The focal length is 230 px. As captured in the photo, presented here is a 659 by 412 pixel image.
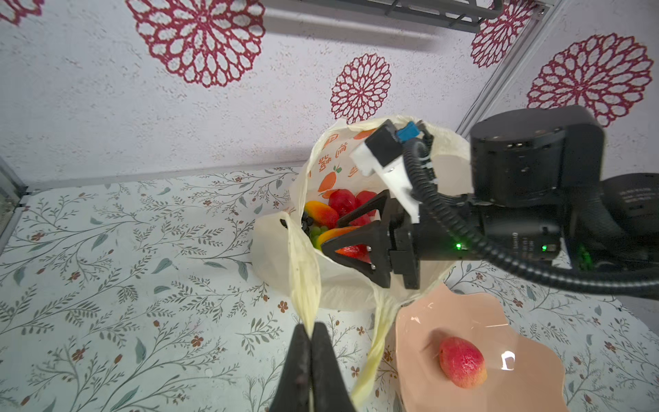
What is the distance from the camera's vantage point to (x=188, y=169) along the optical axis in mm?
537

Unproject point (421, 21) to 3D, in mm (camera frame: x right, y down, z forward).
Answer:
(194, -306, 412)

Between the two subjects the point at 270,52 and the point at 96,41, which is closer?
the point at 96,41

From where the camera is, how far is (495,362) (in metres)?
0.354

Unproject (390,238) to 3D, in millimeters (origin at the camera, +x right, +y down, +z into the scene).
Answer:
(70, 30, 212)

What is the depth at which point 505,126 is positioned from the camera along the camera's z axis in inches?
6.20

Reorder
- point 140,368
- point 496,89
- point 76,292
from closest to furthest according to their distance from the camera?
point 140,368 → point 76,292 → point 496,89

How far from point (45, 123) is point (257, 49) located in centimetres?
37.7

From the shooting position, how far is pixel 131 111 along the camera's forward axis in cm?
42.1

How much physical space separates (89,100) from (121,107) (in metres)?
0.042

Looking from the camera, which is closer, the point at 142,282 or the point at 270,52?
the point at 142,282

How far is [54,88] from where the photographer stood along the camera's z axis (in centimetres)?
36.0

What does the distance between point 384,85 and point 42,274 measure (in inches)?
28.87

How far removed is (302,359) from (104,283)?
0.416 meters

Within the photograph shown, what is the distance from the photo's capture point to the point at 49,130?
15.54 inches

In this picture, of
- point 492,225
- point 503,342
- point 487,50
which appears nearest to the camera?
point 492,225

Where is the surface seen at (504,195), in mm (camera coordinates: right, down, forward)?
(133, -5, 160)

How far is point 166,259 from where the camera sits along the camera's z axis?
1.254 ft

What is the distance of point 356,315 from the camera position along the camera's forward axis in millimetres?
378

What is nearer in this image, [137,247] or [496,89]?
[137,247]

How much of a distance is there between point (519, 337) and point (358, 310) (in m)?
0.245

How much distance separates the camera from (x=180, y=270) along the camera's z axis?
0.375 m

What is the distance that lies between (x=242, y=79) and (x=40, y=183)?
43.2 centimetres
